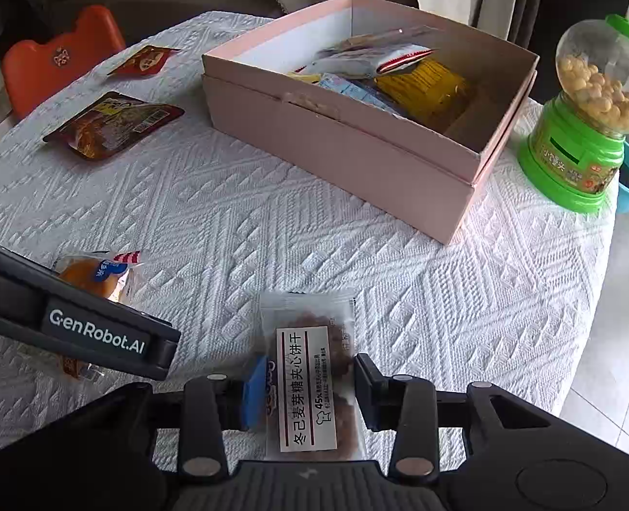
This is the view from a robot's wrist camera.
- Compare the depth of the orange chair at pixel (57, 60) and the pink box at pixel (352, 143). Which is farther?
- the orange chair
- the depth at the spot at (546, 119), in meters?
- 0.216 meters
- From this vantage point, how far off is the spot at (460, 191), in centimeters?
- 17.0 centimeters
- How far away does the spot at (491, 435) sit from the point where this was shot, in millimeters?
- 61 millimeters
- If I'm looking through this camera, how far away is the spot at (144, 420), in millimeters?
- 71 millimeters
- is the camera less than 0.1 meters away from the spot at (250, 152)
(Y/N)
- N
